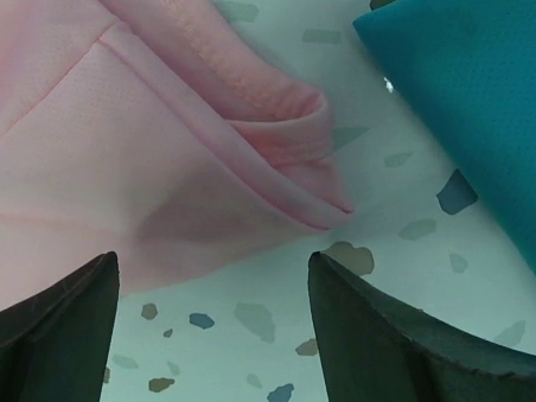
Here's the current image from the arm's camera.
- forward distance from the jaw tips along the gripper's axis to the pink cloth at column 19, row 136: 27 millimetres.
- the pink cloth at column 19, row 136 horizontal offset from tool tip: 60 millimetres to the left.
